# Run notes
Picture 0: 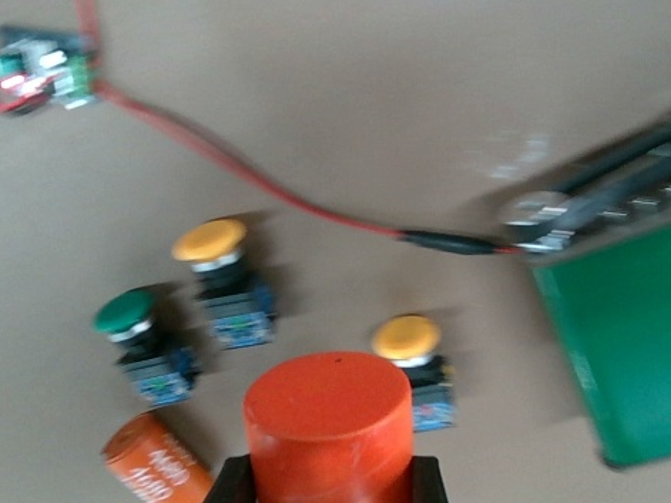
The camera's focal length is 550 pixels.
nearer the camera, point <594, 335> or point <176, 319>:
point <594, 335>
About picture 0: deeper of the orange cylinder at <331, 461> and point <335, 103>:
point <335, 103>
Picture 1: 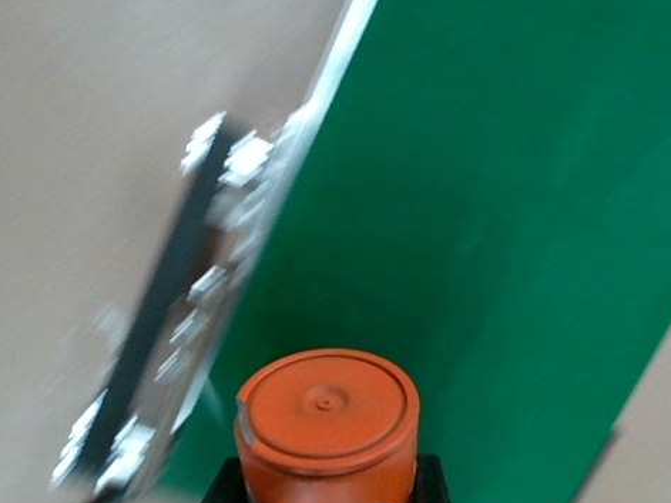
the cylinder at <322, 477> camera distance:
12 centimeters
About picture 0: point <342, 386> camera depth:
15 centimeters
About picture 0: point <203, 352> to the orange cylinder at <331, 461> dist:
29 centimeters
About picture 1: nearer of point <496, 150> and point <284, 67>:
point <496, 150>
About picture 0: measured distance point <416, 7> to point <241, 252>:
17 centimeters
